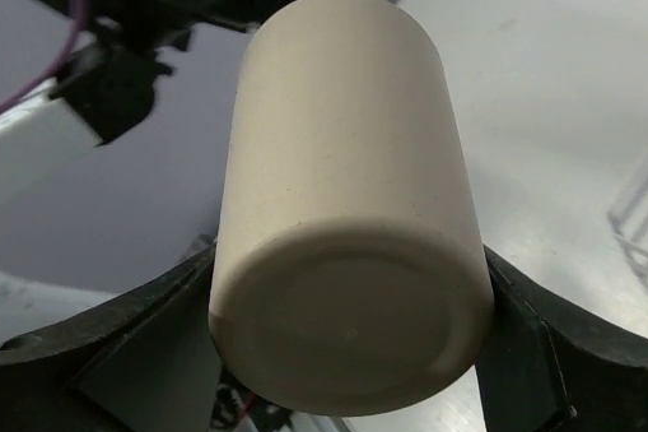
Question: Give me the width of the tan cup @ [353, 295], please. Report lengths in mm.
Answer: 58 mm

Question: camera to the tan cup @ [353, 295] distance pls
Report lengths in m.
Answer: 0.101 m

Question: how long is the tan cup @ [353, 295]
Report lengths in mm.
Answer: 122 mm

